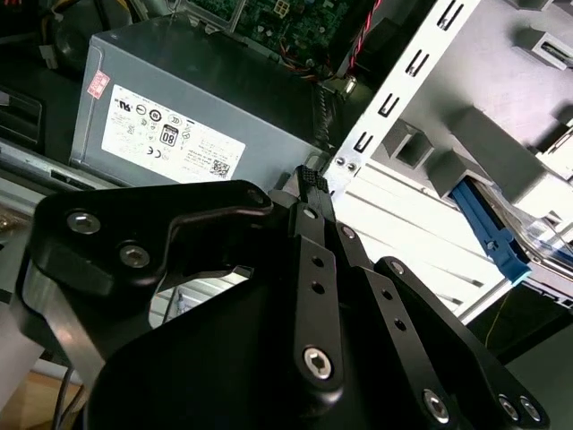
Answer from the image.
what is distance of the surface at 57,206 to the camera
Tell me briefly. Approximately 7.4 cm.
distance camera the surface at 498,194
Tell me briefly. The surface at 498,194 sits about 33.2 cm away.
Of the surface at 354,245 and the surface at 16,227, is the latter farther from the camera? Yes
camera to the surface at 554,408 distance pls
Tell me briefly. The camera is 156.0 cm from the surface at 554,408.
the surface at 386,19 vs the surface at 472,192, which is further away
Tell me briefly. Probably the surface at 472,192.
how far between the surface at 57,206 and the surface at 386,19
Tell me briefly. I'd say 15.8 cm.
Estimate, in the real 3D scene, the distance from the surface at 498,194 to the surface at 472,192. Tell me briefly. Around 3.4 cm, point to point.
